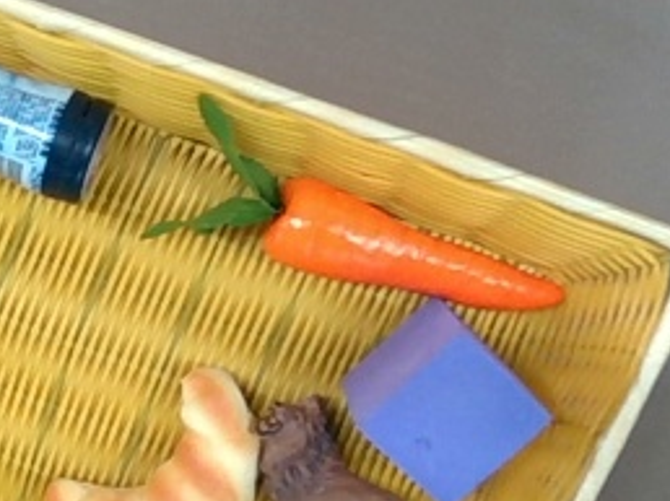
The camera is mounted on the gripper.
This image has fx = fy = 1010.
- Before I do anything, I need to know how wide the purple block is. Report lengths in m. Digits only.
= 0.075
